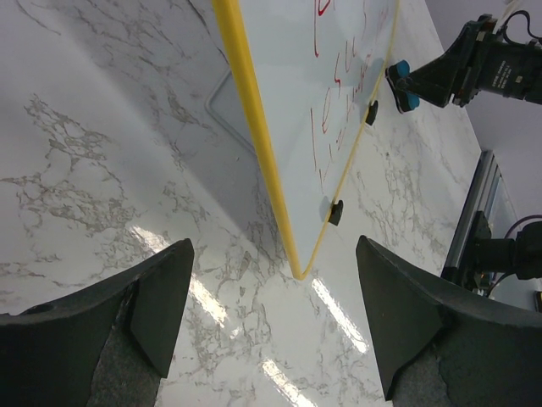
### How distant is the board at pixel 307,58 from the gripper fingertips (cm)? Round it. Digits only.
9

